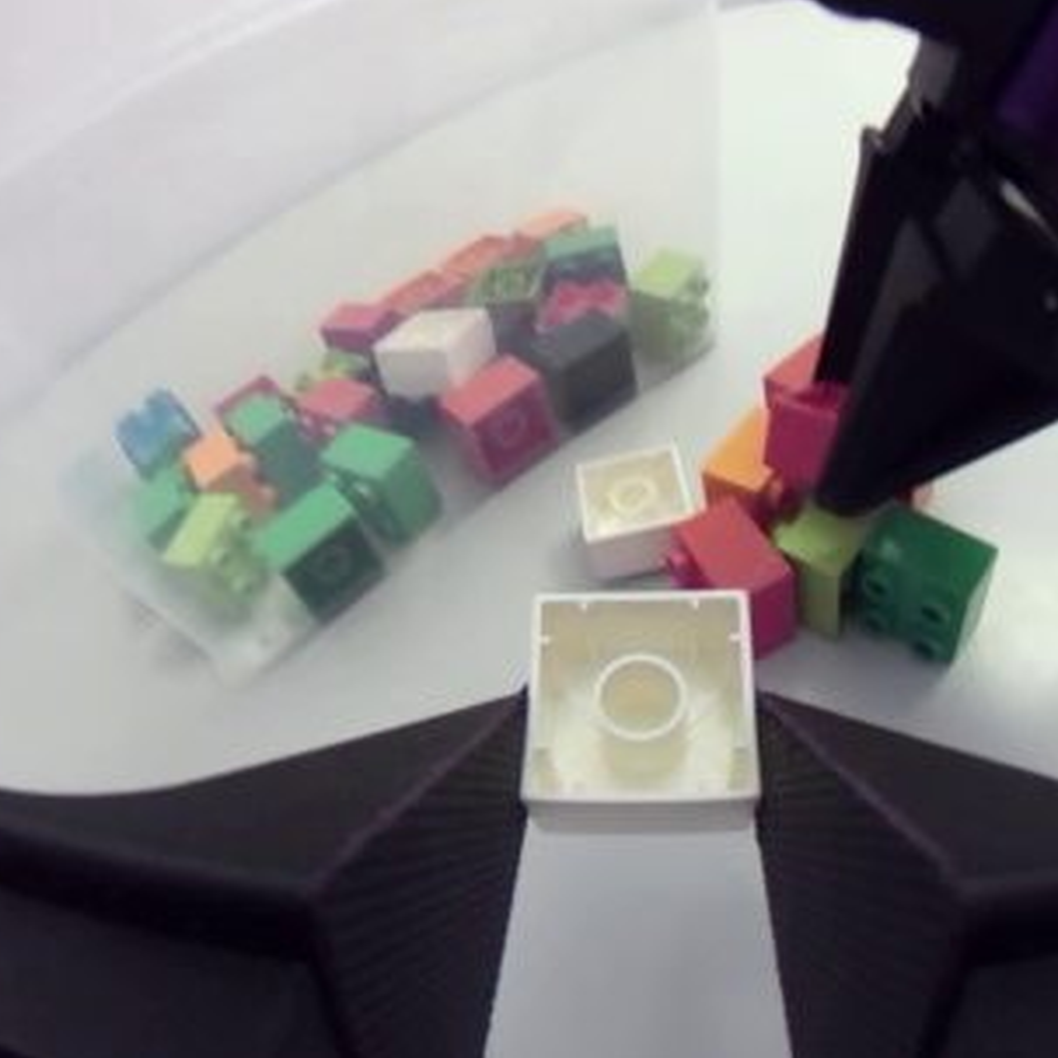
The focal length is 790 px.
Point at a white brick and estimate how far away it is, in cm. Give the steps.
Pixel: (644, 682)
Edges: (636, 596), (641, 802)
Apparent size = √((641 − 636)² + (802 − 596)²) = 206 px
Physical size ≈ 2.9 cm
Distance = focal length × physical size / apparent size = 790 × 2.9 / 206 = 11.1 cm
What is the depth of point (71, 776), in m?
0.219
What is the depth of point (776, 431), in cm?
20.4
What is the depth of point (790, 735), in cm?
8.4
